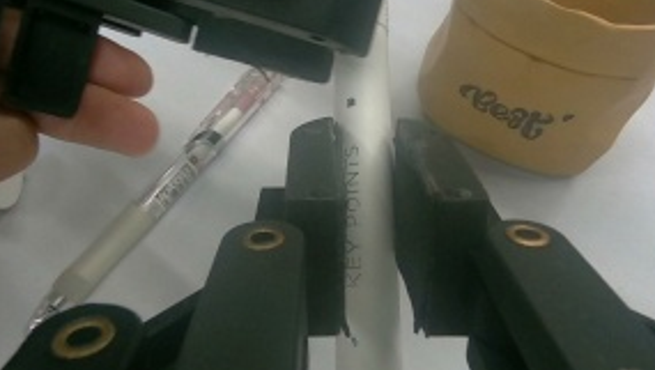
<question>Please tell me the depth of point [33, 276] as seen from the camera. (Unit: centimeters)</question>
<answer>In this image, the depth of point [33, 276] is roughly 18.0 cm.</answer>
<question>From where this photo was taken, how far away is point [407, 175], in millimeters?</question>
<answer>Point [407, 175] is at a depth of 85 mm.</answer>
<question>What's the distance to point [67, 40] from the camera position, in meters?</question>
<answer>Point [67, 40] appears at a camera distance of 0.130 m.</answer>
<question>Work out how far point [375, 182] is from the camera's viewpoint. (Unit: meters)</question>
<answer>Relative to the camera, point [375, 182] sits at a depth of 0.092 m.</answer>
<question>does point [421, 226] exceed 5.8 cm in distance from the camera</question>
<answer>Yes</answer>
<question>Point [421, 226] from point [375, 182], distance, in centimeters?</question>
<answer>The direct distance between point [421, 226] and point [375, 182] works out to 1.6 cm.</answer>
